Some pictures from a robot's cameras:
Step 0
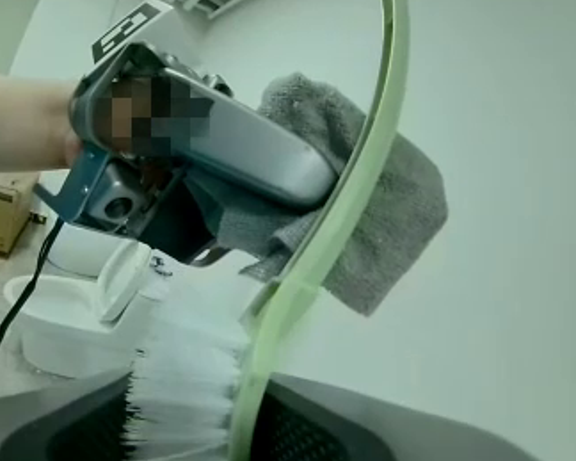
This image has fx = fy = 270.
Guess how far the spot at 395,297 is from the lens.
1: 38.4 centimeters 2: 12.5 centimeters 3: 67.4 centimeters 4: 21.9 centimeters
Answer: 3: 67.4 centimeters
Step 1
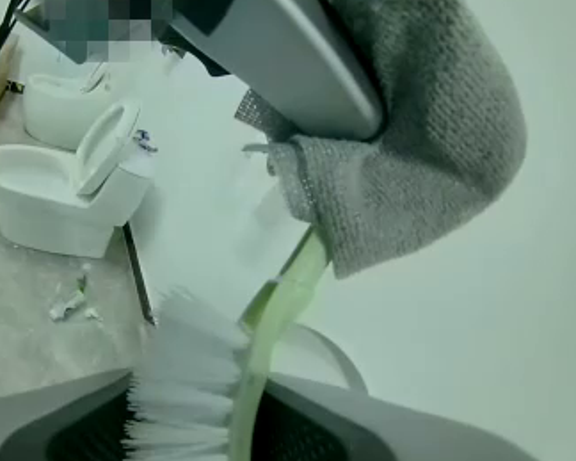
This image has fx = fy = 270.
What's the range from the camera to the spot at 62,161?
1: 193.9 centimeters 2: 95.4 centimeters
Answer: 2: 95.4 centimeters
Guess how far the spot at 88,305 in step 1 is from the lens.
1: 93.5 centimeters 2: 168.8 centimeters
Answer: 1: 93.5 centimeters
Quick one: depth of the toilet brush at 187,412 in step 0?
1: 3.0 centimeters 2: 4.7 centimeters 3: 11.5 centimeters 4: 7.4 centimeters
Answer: 4: 7.4 centimeters
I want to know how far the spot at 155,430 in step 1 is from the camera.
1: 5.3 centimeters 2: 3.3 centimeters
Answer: 1: 5.3 centimeters
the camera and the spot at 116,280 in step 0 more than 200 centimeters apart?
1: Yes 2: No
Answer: 2: No
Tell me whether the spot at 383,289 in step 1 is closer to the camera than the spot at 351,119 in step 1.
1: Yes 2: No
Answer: 2: No
